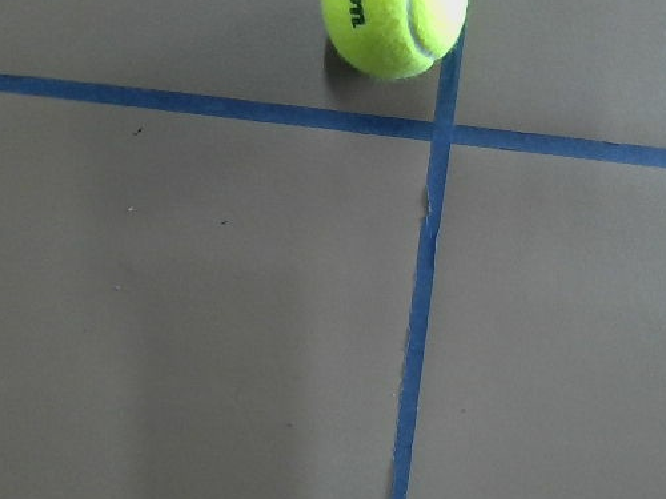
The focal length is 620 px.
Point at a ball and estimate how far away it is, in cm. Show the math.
Pixel: (396, 4)
Opposite edges: (323, 15), (465, 15)
Size in the image = 465 - 323 = 142 px
True size ≈ 6.3 cm
Depth = focal length × true size / size in the image = 620 × 6.3 / 142 = 27.5 cm
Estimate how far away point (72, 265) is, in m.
0.330
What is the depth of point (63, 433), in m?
0.338
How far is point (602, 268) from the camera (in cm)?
32.7
